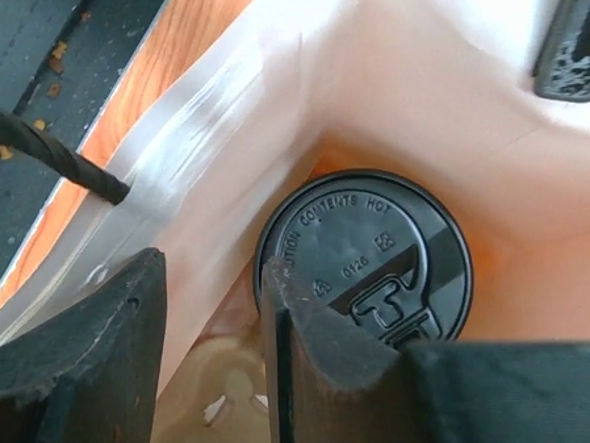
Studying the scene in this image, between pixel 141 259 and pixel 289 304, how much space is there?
0.05 metres

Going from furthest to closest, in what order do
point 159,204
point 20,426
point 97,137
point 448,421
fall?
point 97,137
point 159,204
point 20,426
point 448,421

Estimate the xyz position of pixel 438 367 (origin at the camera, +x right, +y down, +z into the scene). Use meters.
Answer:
(0.009, 0.009, 0.036)

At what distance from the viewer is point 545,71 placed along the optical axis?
0.13 m

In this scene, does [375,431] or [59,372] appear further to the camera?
[59,372]

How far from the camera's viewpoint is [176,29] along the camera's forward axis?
313 mm

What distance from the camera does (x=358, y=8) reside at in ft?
0.48

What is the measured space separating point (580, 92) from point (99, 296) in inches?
4.42

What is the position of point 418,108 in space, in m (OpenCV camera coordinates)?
(0.040, -0.037, 0.187)

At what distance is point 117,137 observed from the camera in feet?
1.01

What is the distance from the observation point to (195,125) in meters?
0.14

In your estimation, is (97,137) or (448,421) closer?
(448,421)

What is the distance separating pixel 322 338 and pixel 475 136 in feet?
0.38

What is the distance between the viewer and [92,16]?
309 millimetres

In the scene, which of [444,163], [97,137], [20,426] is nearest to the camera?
[20,426]

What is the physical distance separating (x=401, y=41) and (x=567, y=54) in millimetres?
44

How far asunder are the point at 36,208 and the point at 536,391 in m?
0.31

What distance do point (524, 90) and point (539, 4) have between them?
0.094ft

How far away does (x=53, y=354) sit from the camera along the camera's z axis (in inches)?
3.14

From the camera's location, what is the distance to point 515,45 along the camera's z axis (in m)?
0.13

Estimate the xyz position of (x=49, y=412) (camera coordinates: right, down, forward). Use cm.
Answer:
(-2.8, 2.2, 6.2)

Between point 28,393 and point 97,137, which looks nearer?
point 28,393

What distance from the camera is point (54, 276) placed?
0.12 m
